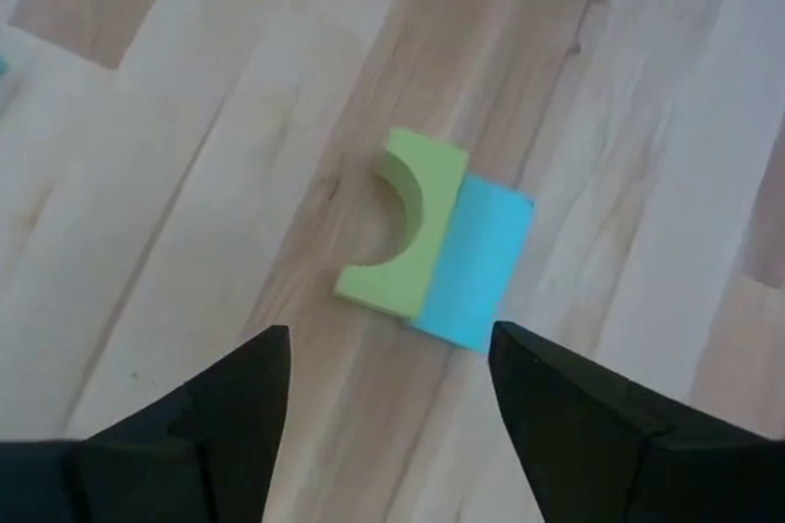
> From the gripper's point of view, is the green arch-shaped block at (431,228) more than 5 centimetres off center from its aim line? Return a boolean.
false
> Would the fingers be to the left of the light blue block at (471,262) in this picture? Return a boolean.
true
